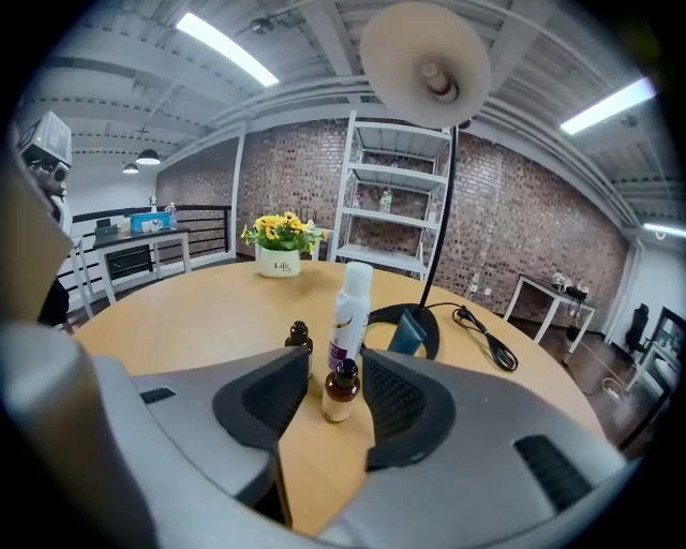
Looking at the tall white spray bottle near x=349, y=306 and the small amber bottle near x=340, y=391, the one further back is the tall white spray bottle.
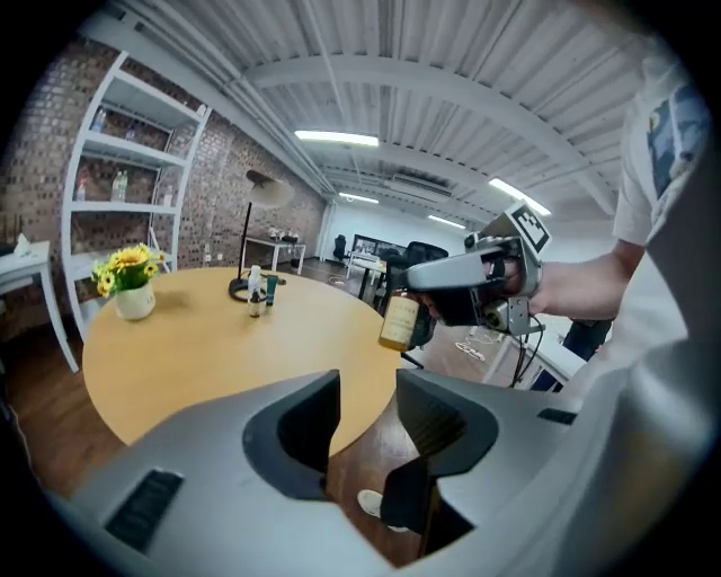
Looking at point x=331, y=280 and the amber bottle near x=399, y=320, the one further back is point x=331, y=280.
